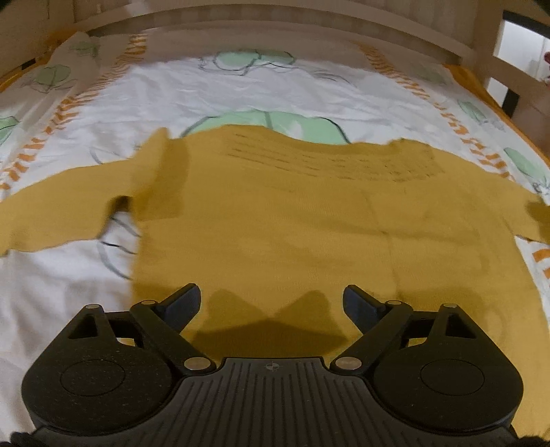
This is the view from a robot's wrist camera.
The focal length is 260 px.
Input: What's the straight distance from the sweater at (275, 213) over to the spot at (142, 241)? Round it. If it isn't there, say n/a.
Output: 11cm
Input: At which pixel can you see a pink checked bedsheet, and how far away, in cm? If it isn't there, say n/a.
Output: n/a
Input: As seen in the photo, which lies farther from the camera: the spot at (385, 107) or the spot at (171, 59)?
Output: the spot at (171, 59)
Input: Out of the spot at (312, 335) and the spot at (397, 334), which one is the farther away?
Output: the spot at (312, 335)
Input: patterned bedsheet visible?
Output: yes
